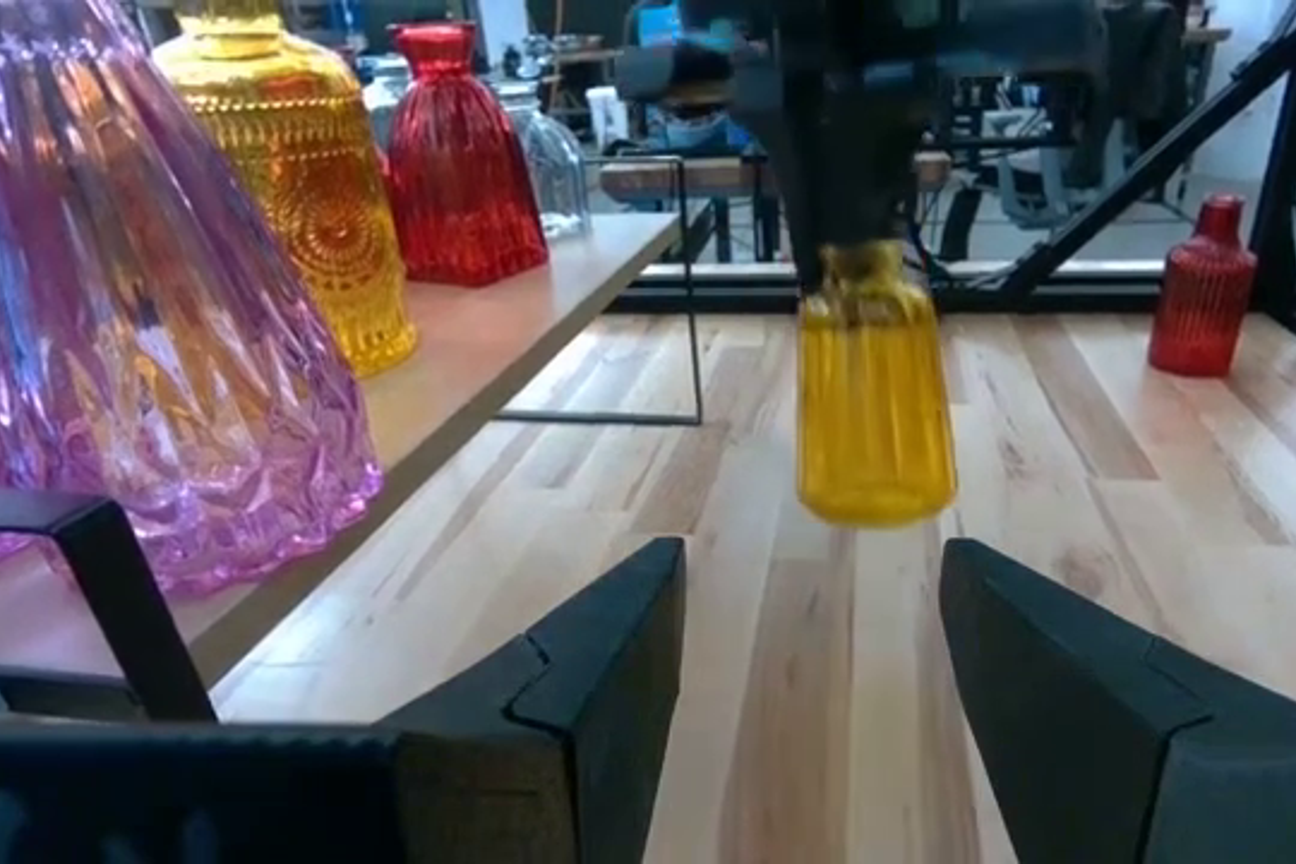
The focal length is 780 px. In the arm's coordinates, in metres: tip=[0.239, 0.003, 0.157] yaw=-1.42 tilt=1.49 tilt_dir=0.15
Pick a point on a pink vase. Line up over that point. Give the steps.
Pink vase: pixel (150, 337)
Going straight down, the gripper lands: below the image
Offset right in the image ≈ -0.121 m
Offset up in the image ≈ 0.047 m
Image right, in the arm's axes = (cos(yaw), sin(yaw)) = (cos(-1.42), sin(-1.42)) = (0.150, -0.989)
Image up, in the arm's axes = (-sin(yaw), cos(yaw)) = (0.989, 0.150)
Move = offset right * image right + offset up * image up = -0.121 * (0.150, -0.989) + 0.047 * (0.989, 0.150) = (0.028, 0.127) m
Goal = tip + move = (0.239, 0.003) + (0.028, 0.127) = (0.267, 0.130) m
Length of the move = sqrt(0.028^2 + 0.127^2) = 0.130 m
Already lined up (within 0.02 m)? 0.130 >= 0.02, so no
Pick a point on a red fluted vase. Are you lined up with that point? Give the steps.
Red fluted vase: pixel (462, 164)
Going straight down, the gripper lands: below the image
Offset right in the image ≈ -0.139 m
Offset up in the image ≈ 0.275 m
Image right, in the arm's axes = (cos(yaw), sin(yaw)) = (cos(-1.42), sin(-1.42)) = (0.150, -0.989)
Image up, in the arm's axes = (-sin(yaw), cos(yaw)) = (0.989, 0.150)
Move = offset right * image right + offset up * image up = -0.139 * (0.150, -0.989) + 0.275 * (0.989, 0.150) = (0.251, 0.179) m
Goal = tip + move = (0.239, 0.003) + (0.251, 0.179) = (0.490, 0.182) m
Length of the move = sqrt(0.251^2 + 0.179^2) = 0.308 m
Lined up (within 0.02 m)? 0.308 >= 0.02, so no
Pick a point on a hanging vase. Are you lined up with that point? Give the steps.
Hanging vase: pixel (874, 399)
Going straight down, the gripper lands: below the image
Offset right in the image ≈ 0.034 m
Offset up in the image ≈ 0.188 m
Image right, in the arm's axes = (cos(yaw), sin(yaw)) = (cos(-1.42), sin(-1.42)) = (0.150, -0.989)
Image up, in the arm's axes = (-sin(yaw), cos(yaw)) = (0.989, 0.150)
Move = offset right * image right + offset up * image up = 0.034 * (0.150, -0.989) + 0.188 * (0.989, 0.150) = (0.191, -0.005) m
Goal = tip + move = (0.239, 0.003) + (0.191, -0.005) = (0.430, -0.002) m
Length of the move = sqrt(0.191^2 + (-0.005)^2) = 0.191 m
Lined up (within 0.02 m)? 0.191 >= 0.02, so no
